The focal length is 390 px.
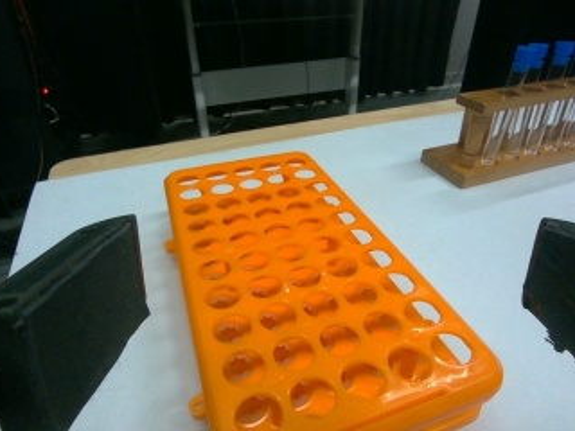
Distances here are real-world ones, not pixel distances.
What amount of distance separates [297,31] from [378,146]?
1.856 metres

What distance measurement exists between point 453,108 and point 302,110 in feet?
5.868

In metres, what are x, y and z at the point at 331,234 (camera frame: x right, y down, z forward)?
(0.028, 0.012, 0.245)

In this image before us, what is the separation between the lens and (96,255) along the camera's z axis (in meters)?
0.071

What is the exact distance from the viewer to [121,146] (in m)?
1.870

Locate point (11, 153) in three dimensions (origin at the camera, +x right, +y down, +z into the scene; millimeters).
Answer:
(-883, -199, 1262)

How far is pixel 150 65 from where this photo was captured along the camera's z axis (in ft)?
5.059

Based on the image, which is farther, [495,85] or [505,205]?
[495,85]

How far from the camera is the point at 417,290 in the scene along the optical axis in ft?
0.669

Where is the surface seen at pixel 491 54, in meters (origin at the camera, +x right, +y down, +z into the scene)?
(0.732, -0.577, 1.376)

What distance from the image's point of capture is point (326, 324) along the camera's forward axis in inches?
7.33

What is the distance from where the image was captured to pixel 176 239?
0.805 feet

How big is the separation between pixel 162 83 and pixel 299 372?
2.201 m

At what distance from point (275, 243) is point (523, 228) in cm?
22.7

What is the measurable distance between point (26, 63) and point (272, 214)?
1313mm

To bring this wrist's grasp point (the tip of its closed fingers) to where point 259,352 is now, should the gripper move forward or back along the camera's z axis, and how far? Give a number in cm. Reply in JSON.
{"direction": "forward", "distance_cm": 6.0}

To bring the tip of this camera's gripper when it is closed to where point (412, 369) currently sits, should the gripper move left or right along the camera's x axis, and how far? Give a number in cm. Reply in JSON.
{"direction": "right", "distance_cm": 4.3}

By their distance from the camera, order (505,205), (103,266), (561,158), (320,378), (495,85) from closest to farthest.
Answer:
(103,266) → (320,378) → (505,205) → (561,158) → (495,85)

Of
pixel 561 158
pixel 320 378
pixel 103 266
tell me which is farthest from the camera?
pixel 561 158

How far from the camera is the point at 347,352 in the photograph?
0.583 ft

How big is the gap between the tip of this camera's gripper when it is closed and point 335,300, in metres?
0.094

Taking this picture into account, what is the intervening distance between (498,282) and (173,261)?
24.1 cm

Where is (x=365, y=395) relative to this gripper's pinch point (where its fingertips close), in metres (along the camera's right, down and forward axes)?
(0.020, 0.066, 0.044)

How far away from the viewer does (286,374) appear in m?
0.164

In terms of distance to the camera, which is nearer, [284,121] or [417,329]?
[417,329]

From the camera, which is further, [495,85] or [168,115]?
[168,115]

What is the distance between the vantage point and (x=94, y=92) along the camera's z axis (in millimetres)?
1769
